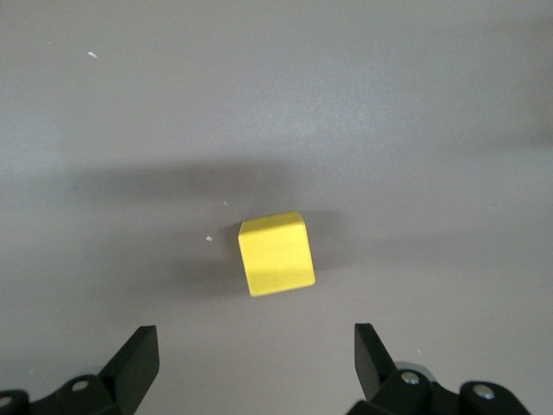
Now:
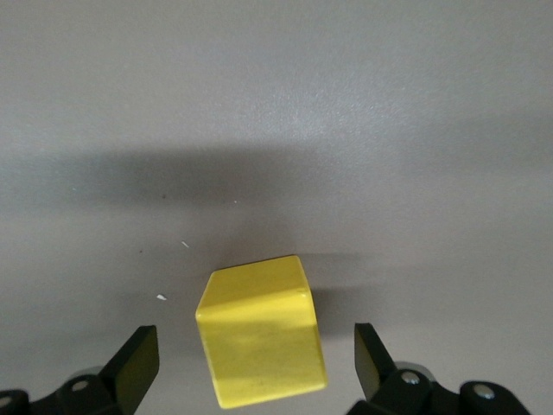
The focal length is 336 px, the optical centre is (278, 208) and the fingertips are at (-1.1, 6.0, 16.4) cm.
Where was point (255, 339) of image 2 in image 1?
[272, 252]
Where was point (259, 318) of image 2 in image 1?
[274, 239]
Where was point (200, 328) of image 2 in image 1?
[241, 245]
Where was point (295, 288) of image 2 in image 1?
[295, 222]
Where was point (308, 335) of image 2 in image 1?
[303, 250]
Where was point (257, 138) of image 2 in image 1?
[272, 136]
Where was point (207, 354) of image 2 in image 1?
[244, 260]
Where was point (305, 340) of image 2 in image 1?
[301, 253]
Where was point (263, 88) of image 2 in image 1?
[277, 104]
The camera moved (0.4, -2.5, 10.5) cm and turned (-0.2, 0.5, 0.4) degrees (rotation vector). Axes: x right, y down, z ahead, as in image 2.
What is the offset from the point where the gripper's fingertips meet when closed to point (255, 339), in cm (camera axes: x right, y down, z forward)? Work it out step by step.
In image 1: (272, 252)
Lens distortion: small
Without the rotation = (272, 252) rotated by (0.2, -0.5, -0.4) degrees = (269, 251)
Shift in y = 251 - 339 = -88 px
Pixels from centre = 251 - 208 = 43 px
Depth = (focal length * move down - pixels from centre * move ahead) / shift = (336 * (-2.5) - 43 * 10.5) / (-88) = (-840 - 451.5) / (-88) = -1291.5 / (-88) = 14.7 cm
Right of the camera = (x - centre x) * depth / focal length = (255 - 278) * 14.7 / 336 = -1.0 cm
Down from the camera = (y - centre y) * depth / focal length = (339 - 208) * 14.7 / 336 = 5.7 cm
From the fingertips = (right, down, depth) - fingertips = (-1.0, 5.7, 14.7) - (-1.1, 6.0, 16.4) = (0.1, -0.3, -1.7) cm
Between the fingers? yes
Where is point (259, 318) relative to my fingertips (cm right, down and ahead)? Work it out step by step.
In image 1: (274, 239)
Lens distortion: small
Without the rotation = (274, 239) rotated by (0.2, -0.5, -0.4) degrees = (271, 238)
Shift in y = 238 - 318 = -80 px
Pixels from centre = 238 - 208 = 30 px
Depth = (focal length * move down - pixels from centre * move ahead) / shift = (336 * (-2.5) - 30 * 10.5) / (-80) = (-840 - 315) / (-80) = -1155 / (-80) = 14.4 cm
Right of the camera = (x - centre x) * depth / focal length = (259 - 278) * 14.4 / 336 = -0.8 cm
Down from the camera = (y - centre y) * depth / focal length = (318 - 208) * 14.4 / 336 = 4.7 cm
From the fingertips = (right, down, depth) - fingertips = (-0.8, 4.7, 14.4) - (-1.1, 6.0, 16.4) = (0.3, -1.3, -2.0) cm
Between the fingers? maybe
